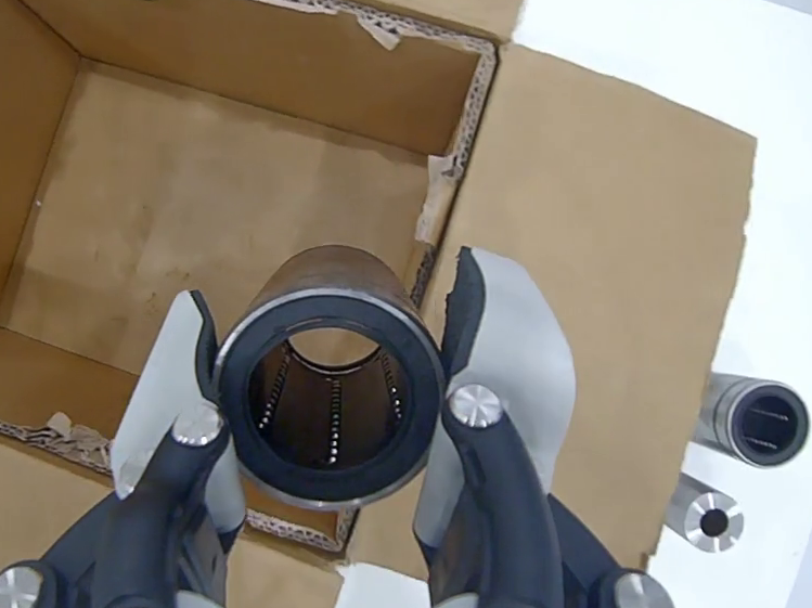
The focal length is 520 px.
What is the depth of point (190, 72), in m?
0.353
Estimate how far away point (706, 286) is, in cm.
21.0
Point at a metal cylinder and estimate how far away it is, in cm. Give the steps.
Position in the image: (754, 421)
Opposite edges: (743, 461), (765, 380)
Apparent size = √((765 − 743)² + (461 − 380)²) = 84 px
Actual size ≈ 4.9 cm
Distance from the camera = focal length × actual size ÷ apparent size = 520 × 4.9 ÷ 84 = 30.3 cm
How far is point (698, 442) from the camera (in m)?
0.330
